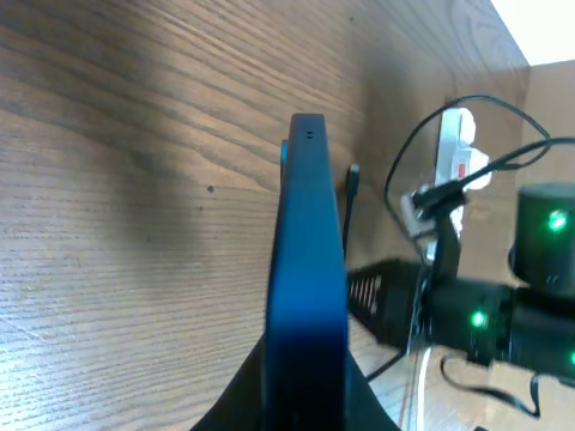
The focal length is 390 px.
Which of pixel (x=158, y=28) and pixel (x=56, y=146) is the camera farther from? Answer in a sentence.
Comparing pixel (x=158, y=28) with pixel (x=56, y=146), the object at greater depth is pixel (x=158, y=28).

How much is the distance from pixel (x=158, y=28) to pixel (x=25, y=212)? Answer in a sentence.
distance from pixel (x=158, y=28) to pixel (x=25, y=212) is roughly 12.1 centimetres

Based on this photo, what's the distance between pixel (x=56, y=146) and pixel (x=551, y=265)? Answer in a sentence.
The real-world distance between pixel (x=56, y=146) and pixel (x=551, y=265) is approximately 27.3 centimetres.

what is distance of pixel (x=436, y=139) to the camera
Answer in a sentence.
From the lens, pixel (x=436, y=139) is about 51.0 centimetres away.

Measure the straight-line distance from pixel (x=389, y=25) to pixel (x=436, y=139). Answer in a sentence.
A string stretched from pixel (x=389, y=25) to pixel (x=436, y=139) would measure 17.5 centimetres.

